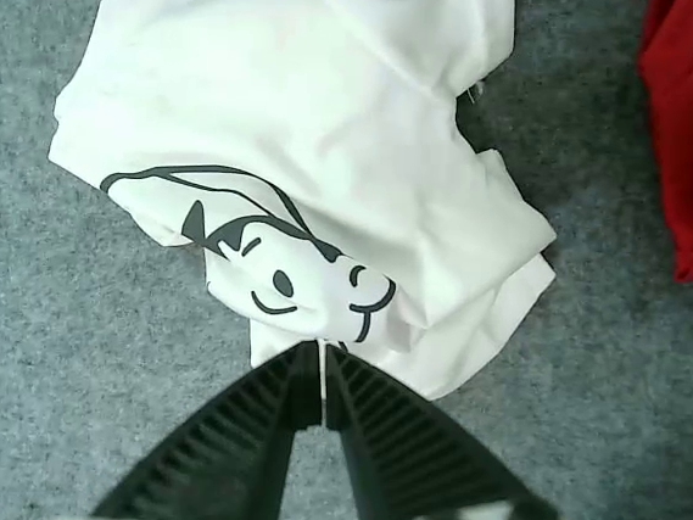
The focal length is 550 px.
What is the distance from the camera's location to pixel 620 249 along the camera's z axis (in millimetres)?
226

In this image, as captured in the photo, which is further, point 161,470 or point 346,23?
point 346,23

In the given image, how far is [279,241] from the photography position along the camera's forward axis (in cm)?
18.7

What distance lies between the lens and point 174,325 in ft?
0.901

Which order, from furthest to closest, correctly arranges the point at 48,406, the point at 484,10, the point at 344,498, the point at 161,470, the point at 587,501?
1. the point at 48,406
2. the point at 344,498
3. the point at 587,501
4. the point at 484,10
5. the point at 161,470

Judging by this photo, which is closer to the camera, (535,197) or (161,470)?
(161,470)

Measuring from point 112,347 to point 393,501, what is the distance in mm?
237

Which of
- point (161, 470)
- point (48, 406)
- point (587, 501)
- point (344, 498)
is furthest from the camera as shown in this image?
point (48, 406)

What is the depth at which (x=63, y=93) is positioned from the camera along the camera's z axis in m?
0.229

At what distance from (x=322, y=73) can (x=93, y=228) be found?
149 millimetres

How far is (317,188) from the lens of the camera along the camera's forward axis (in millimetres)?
210

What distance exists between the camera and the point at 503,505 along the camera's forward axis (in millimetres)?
79

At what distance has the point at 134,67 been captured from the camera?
0.707 ft

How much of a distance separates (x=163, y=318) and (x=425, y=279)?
14.1 centimetres

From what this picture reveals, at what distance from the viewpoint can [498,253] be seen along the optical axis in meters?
0.202

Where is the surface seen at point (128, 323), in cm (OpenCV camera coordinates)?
(-11.0, 3.2, 28.0)

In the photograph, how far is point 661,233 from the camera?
0.222 meters

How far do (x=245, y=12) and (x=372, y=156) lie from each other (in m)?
0.071

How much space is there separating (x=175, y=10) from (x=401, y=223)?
0.120 metres

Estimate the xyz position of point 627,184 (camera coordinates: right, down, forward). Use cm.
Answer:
(11.4, -3.1, 22.3)

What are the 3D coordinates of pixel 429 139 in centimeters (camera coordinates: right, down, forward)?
(3.2, -4.6, 21.0)

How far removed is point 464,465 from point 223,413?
4.5 cm
